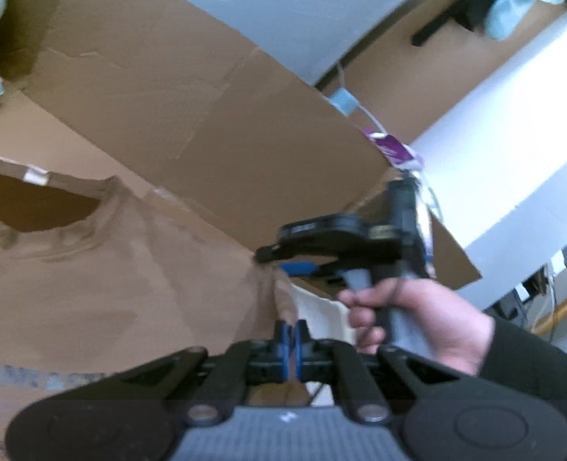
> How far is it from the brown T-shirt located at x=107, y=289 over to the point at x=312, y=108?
Around 272 mm
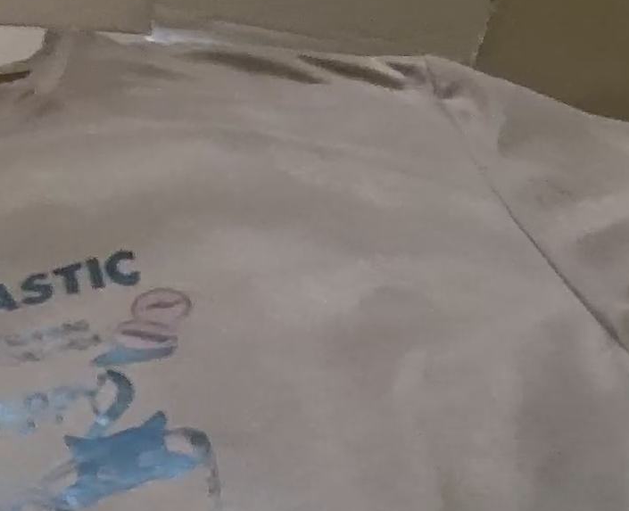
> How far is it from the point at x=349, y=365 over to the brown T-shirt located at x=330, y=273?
Around 41 mm
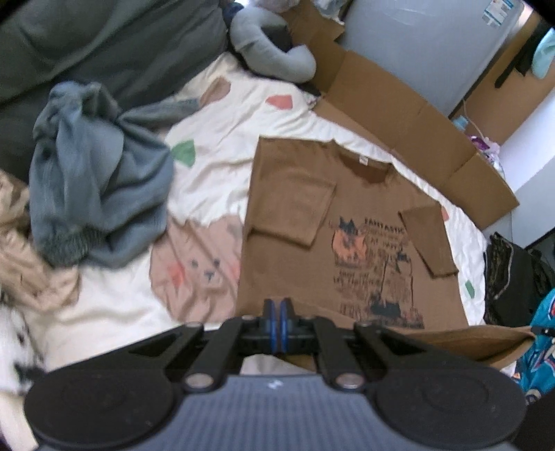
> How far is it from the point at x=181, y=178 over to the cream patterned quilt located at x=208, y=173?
Around 52 mm
